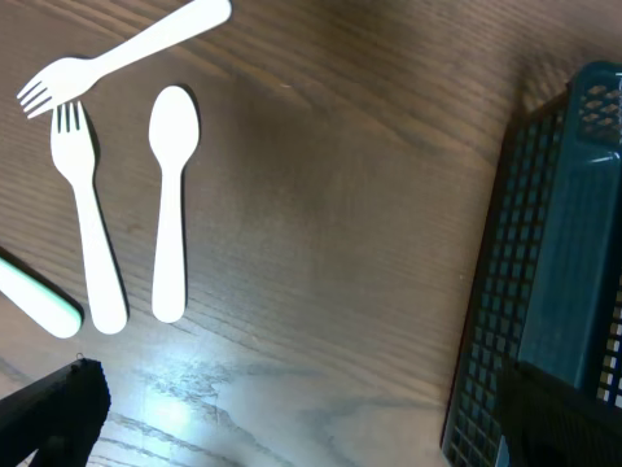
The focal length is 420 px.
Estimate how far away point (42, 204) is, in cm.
28.9
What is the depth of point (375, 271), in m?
0.31
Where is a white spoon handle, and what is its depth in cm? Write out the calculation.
Location: (169, 265)
Endpoints: (169, 170), (169, 322)
Span in pixels = 322 - 170 = 152 px
Physical span ≈ 10.7 cm
Distance from the camera = focal length * physical span / span in pixels = 420 * 10.7 / 152 = 29.6 cm
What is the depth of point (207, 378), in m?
0.30
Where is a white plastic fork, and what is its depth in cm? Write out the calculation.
Location: (70, 142)
Endpoints: (61, 106), (117, 332)
Span in pixels = sqrt((117 - 61)^2 + (332 - 106)^2) = 233 px
Physical span ≈ 16.1 cm
Distance from the camera = focal length * physical span / span in pixels = 420 * 16.1 / 233 = 29.0 cm
